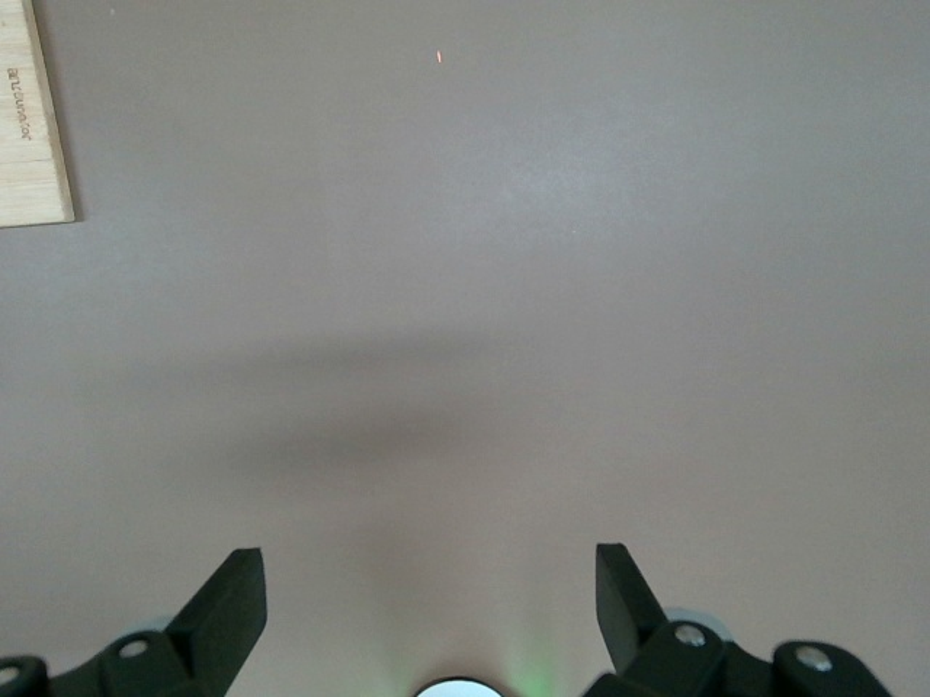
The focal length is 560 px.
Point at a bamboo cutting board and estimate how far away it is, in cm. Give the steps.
Position in the image: (34, 180)
Opposite edges: (37, 31), (37, 222)
Size in pixels = 222 - 31 = 191 px
Real size: about 19.5 cm
Depth = focal length * real size / size in pixels = 560 * 19.5 / 191 = 57.2 cm
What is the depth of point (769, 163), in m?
0.590
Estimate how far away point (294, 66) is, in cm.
58.3
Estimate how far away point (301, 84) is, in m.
0.586
